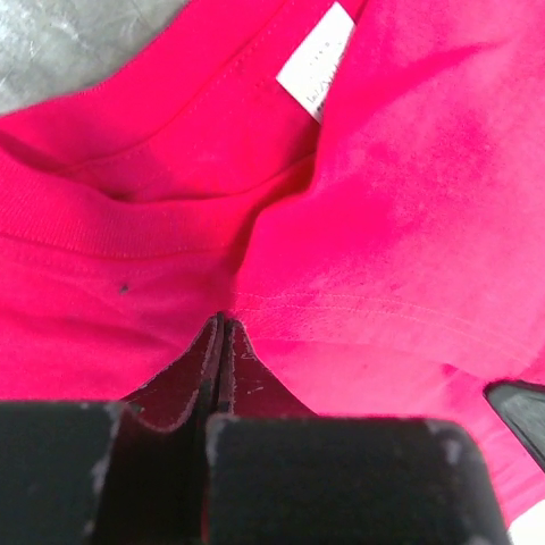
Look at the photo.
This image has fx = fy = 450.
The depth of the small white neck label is 5 inches.
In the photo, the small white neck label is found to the right of the gripper.
